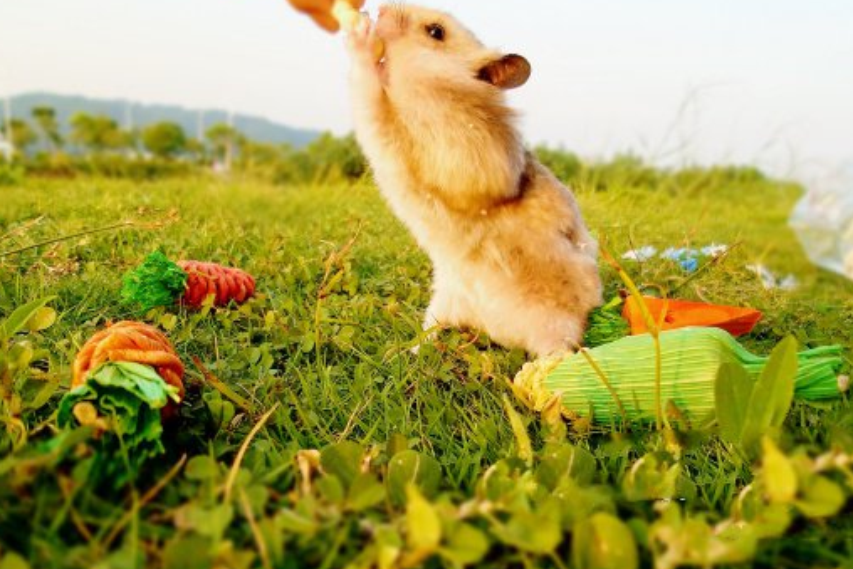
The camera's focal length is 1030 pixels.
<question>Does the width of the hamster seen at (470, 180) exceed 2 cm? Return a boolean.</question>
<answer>True</answer>
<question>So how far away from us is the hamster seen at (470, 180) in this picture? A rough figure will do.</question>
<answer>0.34 m</answer>
